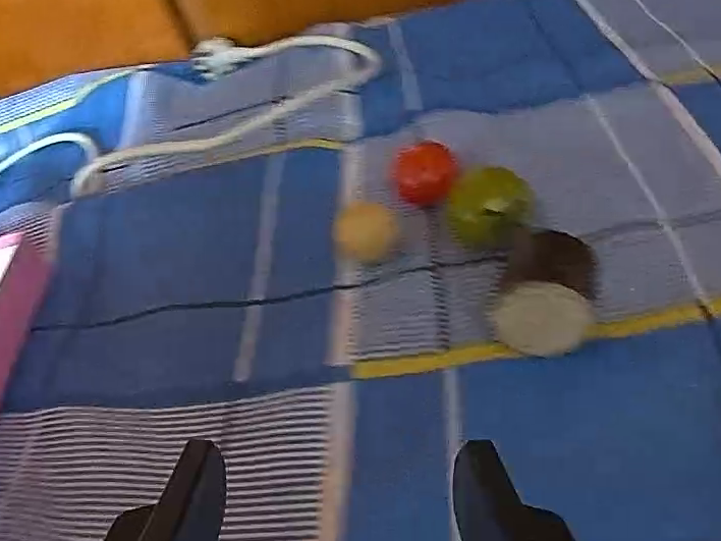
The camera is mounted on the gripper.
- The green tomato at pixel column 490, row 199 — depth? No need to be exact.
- 0.23 m.
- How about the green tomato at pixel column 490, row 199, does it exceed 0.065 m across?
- no
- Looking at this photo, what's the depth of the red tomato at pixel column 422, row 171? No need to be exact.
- Somewhere near 0.27 m.
